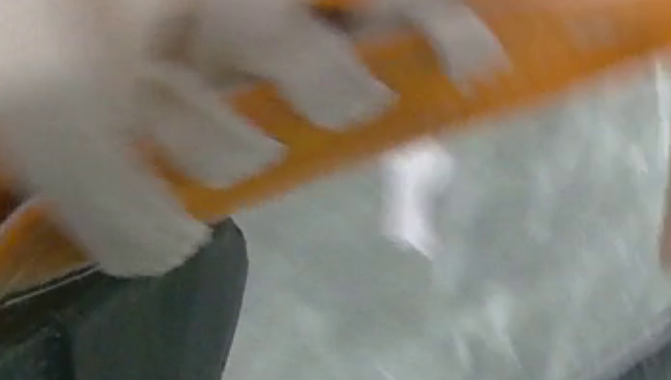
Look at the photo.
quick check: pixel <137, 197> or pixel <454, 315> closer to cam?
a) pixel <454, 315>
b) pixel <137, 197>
b) pixel <137, 197>
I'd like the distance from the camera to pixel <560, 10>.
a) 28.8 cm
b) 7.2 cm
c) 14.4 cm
c) 14.4 cm
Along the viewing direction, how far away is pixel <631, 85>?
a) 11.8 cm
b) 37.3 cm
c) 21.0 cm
c) 21.0 cm
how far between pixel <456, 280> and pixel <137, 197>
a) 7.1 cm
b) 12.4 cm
b) 12.4 cm
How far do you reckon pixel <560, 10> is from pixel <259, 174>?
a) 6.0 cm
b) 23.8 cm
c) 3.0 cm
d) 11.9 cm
a) 6.0 cm
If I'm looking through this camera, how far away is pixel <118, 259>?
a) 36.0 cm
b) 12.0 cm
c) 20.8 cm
b) 12.0 cm
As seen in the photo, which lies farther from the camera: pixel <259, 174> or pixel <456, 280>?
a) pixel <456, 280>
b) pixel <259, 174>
a) pixel <456, 280>
